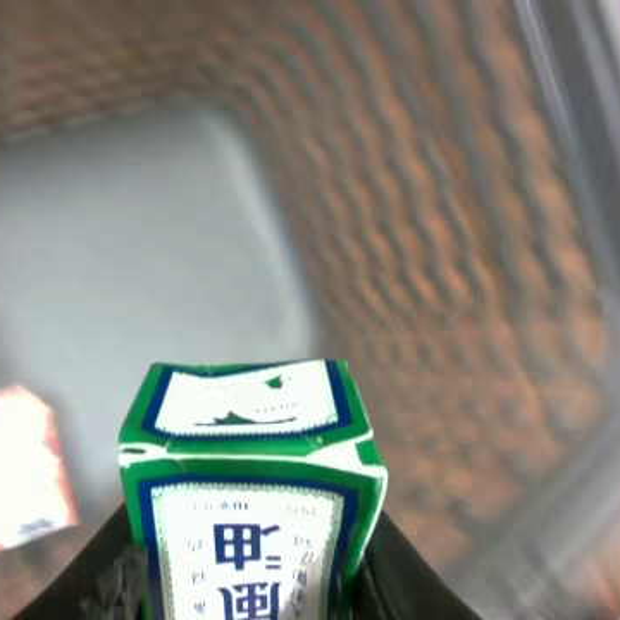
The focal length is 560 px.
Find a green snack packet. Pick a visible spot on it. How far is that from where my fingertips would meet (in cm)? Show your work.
Where the fingertips would meet: pixel (247, 509), depth ≈ 9.5 cm
Green snack packet: pixel (248, 458), depth ≈ 6.6 cm
Ahead = object depth - fingertip depth = 6.6 - 9.5 = -2.9 cm
Right of the fingertips ≈ 0.0 cm
Down from the fingertips ≈ -1.6 cm
Distance = √(ahead² + right² + down²) = √((-2.9)² + 0.0² + (-1.6)²) = 3.3 cm
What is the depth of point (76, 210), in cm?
36.8
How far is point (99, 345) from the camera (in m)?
0.368
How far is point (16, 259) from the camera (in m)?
0.349
